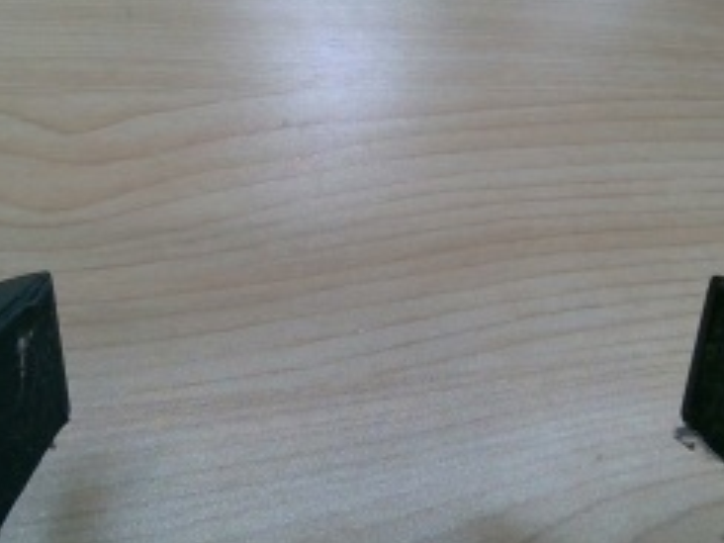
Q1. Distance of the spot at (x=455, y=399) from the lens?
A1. Close to 0.127 m.

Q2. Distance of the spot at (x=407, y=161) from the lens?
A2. Close to 0.165 m.

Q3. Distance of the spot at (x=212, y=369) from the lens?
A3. Close to 0.120 m.

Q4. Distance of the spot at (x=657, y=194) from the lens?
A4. Close to 0.176 m.

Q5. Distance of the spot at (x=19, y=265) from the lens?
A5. Close to 0.125 m.

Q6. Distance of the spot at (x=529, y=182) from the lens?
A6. Close to 0.169 m.

